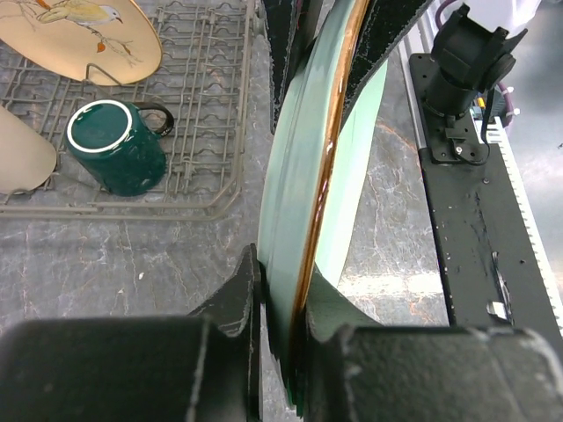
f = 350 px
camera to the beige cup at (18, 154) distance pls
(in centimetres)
39.3

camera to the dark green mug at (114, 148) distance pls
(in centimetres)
35.9

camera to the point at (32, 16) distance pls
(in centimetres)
41.5

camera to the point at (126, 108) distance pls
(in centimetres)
37.7

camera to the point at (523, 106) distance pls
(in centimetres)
51.0

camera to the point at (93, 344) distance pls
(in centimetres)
3.3

